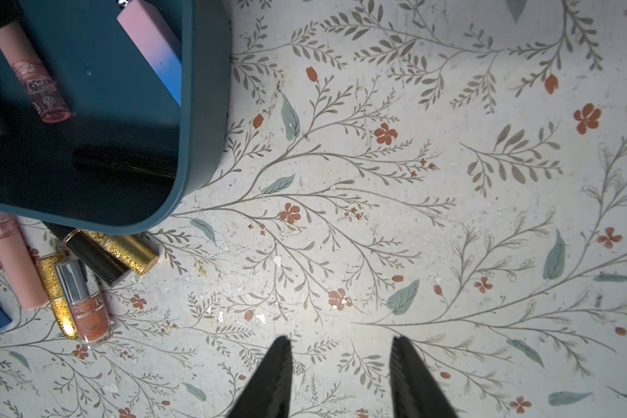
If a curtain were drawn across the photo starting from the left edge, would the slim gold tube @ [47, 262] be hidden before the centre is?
yes
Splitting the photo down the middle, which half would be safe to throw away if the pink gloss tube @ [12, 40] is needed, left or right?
right
